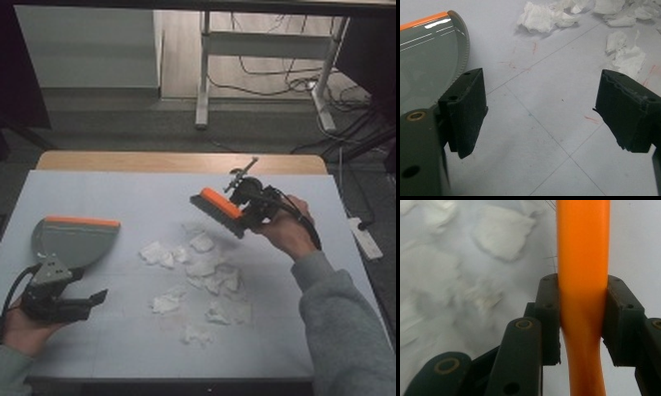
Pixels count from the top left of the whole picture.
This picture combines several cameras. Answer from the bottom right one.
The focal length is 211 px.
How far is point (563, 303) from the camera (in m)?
0.092
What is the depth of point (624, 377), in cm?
19.3
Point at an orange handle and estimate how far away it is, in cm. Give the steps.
Position in the image: (582, 226)
Opposite edges: (558, 280), (607, 280)
Size in the image = 607 - 558 = 49 px
True size ≈ 2.1 cm
Depth = focal length · true size / size in the image = 211 · 2.1 / 49 = 9.0 cm
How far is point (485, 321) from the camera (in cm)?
17.7
